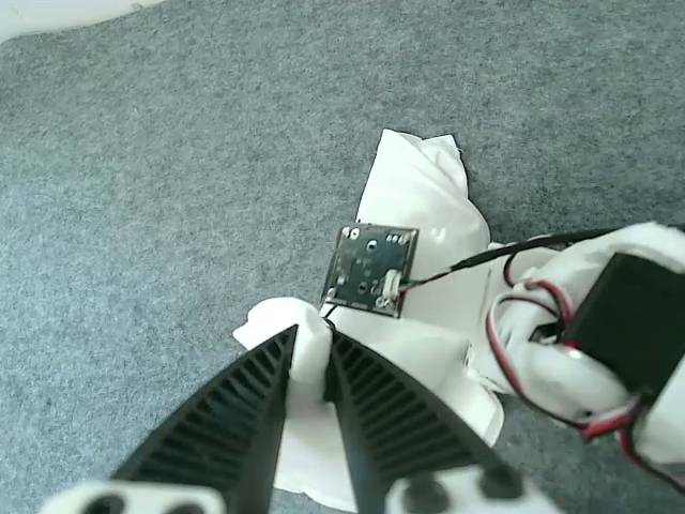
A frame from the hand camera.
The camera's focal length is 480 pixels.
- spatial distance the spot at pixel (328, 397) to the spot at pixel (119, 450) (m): 0.29
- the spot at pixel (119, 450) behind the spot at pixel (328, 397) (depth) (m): 0.23
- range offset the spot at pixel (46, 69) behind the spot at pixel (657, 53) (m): 0.16
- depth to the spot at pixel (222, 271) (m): 0.37
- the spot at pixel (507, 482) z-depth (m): 0.08
